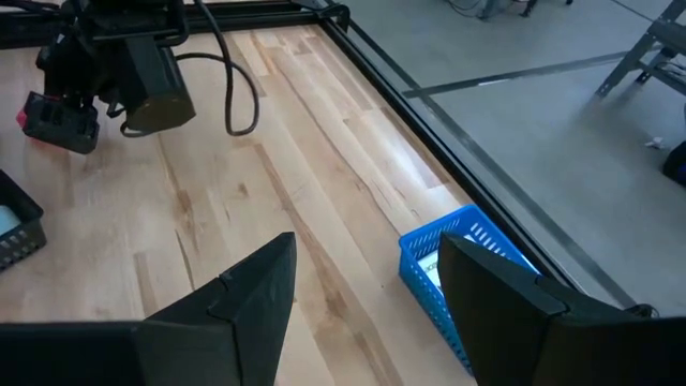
the small black slotted basket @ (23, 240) forward separation from the gripper tips along the gripper's axis ... 17 cm.
the small black slotted basket side relative to gripper (left/right) ... Left.
